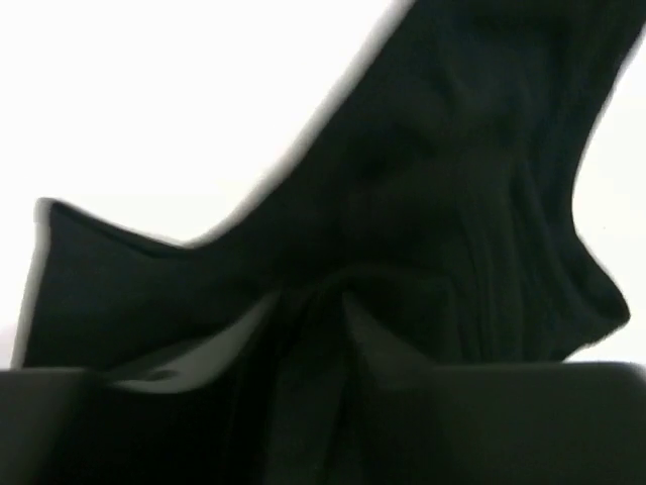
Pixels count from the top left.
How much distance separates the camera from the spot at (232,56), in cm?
Around 16.5 cm.
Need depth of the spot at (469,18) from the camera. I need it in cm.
Close to 13.1 cm.
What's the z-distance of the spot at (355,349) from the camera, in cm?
Depth: 9.1 cm.
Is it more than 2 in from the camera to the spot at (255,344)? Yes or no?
Yes.
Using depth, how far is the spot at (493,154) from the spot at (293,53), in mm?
Around 86 mm, point to point.
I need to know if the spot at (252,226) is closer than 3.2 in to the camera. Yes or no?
No.
